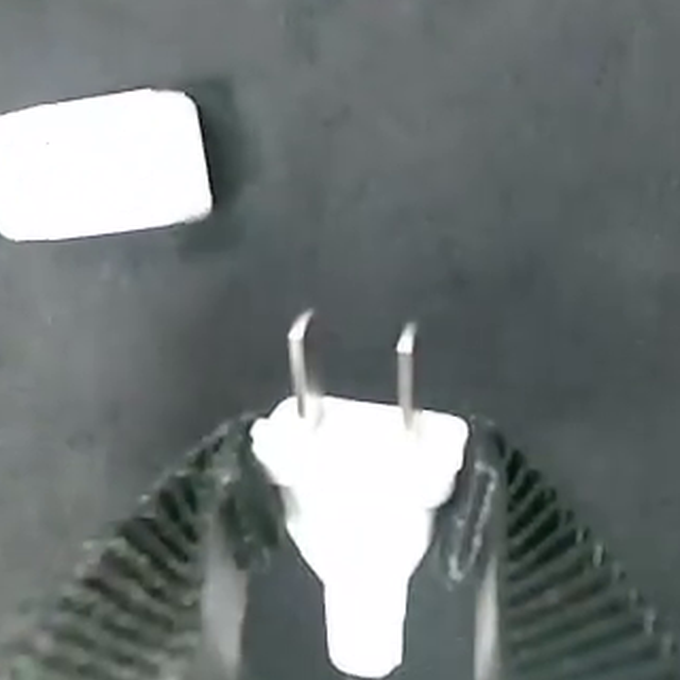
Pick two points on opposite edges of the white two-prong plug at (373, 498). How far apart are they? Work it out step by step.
True size ≈ 2.2 cm
Edges: (262, 464), (433, 517)
Apparent size = √((433 − 262)² + (517 − 464)²) = 179 px
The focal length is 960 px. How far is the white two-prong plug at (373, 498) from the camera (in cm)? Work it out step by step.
Distance = focal length × true size / apparent size = 960 × 2.2 / 179 = 11.8 cm
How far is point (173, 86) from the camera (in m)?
0.235
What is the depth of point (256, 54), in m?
0.230
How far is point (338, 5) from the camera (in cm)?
22.5
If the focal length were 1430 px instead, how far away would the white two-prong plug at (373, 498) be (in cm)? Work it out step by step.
Distance = focal length × true size / apparent size = 1430 × 2.2 / 179 = 17.6 cm
